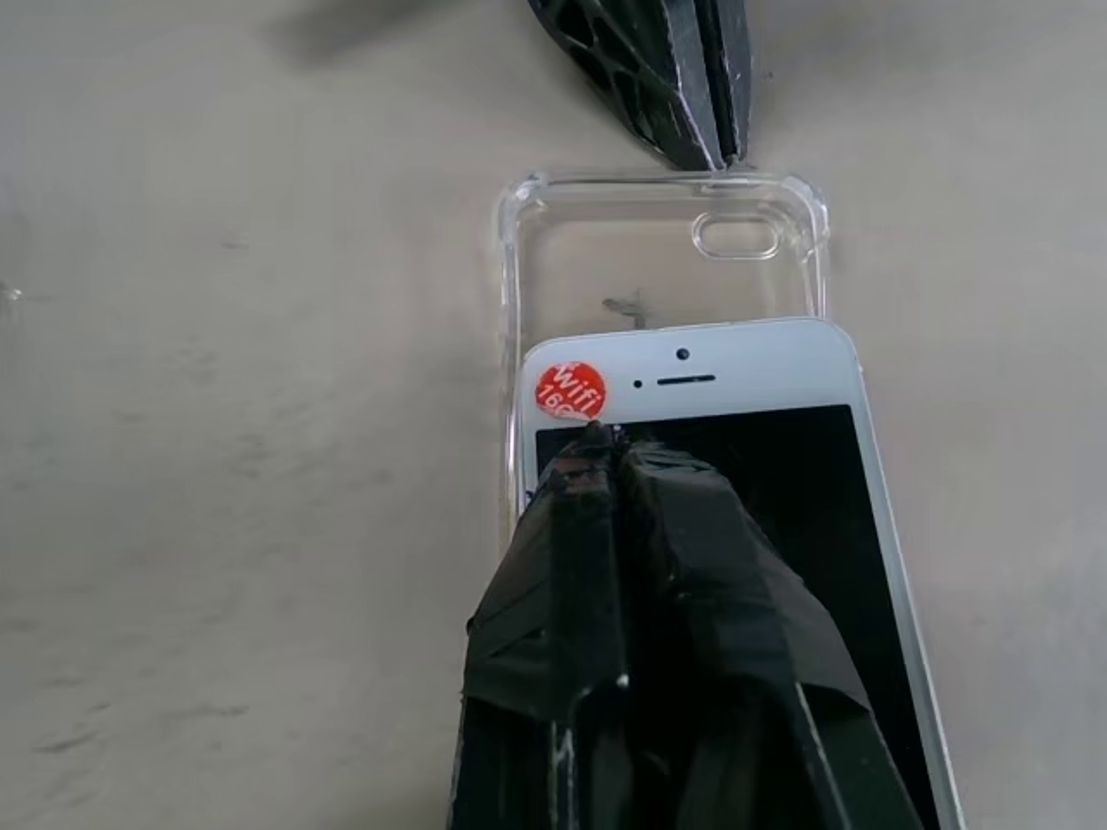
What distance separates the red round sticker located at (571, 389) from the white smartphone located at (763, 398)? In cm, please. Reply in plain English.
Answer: The Euclidean distance from the red round sticker located at (571, 389) to the white smartphone located at (763, 398) measures 3.0 cm.
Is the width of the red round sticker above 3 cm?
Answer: no
